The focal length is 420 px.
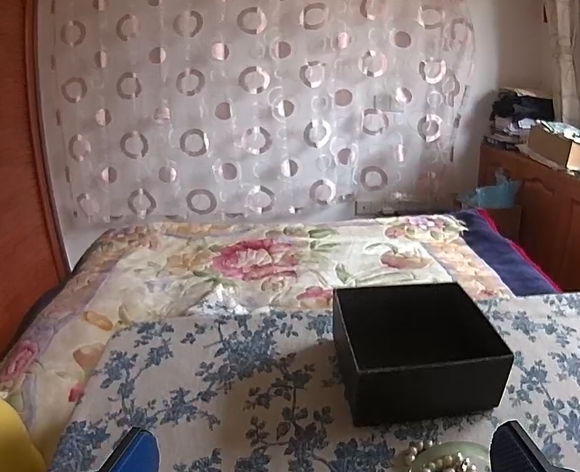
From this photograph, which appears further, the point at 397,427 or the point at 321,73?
the point at 321,73

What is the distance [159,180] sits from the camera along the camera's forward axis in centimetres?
215.2

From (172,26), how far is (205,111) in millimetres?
507

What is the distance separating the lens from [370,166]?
2233 millimetres

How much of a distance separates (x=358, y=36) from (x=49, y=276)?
1.80m

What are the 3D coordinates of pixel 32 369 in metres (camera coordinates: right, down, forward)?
(-0.521, 0.236, 0.681)

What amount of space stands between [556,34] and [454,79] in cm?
66.2

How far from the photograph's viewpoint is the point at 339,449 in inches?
10.74

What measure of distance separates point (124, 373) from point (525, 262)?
1241 millimetres

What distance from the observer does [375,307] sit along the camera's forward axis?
38.8cm

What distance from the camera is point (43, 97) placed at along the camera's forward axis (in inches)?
74.98

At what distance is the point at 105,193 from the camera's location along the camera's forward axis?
2.13m

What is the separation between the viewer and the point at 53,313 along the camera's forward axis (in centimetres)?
89.7

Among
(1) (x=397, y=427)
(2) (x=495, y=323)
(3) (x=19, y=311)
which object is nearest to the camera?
(1) (x=397, y=427)

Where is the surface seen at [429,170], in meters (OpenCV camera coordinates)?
(0.772, -0.390, 2.234)

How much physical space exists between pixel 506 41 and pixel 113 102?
86.64 inches

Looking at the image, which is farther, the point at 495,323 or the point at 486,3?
the point at 486,3

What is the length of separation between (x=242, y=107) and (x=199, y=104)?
0.731ft

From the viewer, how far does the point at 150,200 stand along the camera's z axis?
2181 millimetres

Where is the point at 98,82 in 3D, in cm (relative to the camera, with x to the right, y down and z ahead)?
(-100.8, -84.6, 193.2)

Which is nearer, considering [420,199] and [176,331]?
[176,331]

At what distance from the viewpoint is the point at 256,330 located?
1.408 ft

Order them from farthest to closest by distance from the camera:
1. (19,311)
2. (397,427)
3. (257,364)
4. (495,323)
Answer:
1. (19,311)
2. (495,323)
3. (257,364)
4. (397,427)
